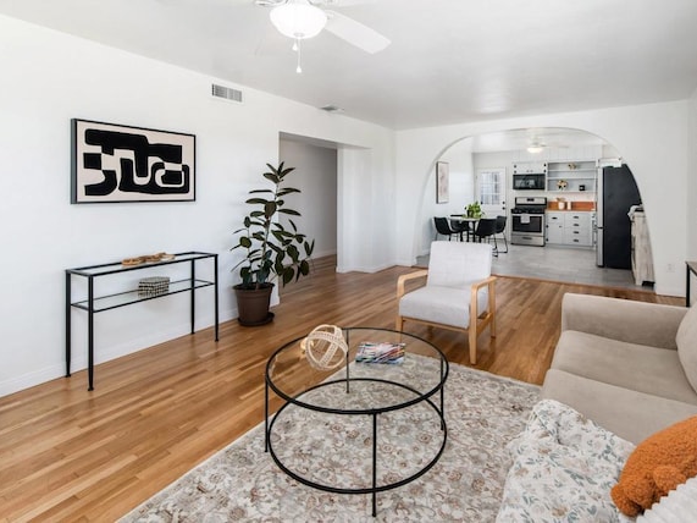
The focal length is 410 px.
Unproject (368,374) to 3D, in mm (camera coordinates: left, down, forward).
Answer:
(-126, 708, 2550)

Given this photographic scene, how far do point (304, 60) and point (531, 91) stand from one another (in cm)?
260

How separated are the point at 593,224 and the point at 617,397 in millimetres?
9508

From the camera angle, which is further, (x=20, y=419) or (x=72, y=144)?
(x=72, y=144)

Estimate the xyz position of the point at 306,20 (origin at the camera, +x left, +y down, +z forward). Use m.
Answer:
(0.19, -1.12, 1.91)

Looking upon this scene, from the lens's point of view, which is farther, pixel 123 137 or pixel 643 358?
pixel 123 137

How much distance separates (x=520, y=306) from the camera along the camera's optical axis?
465 cm

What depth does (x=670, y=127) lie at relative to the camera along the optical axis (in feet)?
15.9

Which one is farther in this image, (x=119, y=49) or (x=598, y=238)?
(x=598, y=238)

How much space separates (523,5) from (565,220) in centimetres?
880

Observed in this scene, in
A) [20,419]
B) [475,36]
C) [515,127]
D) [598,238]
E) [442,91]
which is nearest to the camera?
[20,419]

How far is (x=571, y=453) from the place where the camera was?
1.16 m

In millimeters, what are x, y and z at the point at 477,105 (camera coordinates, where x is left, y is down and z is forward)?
(-1665, -1997, 5162)

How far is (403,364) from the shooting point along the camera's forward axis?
2430 millimetres

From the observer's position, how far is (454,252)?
12.3ft

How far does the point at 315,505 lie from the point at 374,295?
3704mm

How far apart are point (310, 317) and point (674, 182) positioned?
15.5ft

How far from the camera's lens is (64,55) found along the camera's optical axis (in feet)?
9.78

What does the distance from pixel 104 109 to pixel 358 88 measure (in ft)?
7.95

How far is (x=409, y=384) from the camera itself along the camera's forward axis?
227 centimetres

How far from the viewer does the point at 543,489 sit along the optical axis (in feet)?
3.37

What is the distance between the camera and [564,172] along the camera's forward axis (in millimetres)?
10559

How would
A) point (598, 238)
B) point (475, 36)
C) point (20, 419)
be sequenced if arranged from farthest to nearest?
point (598, 238) > point (475, 36) > point (20, 419)
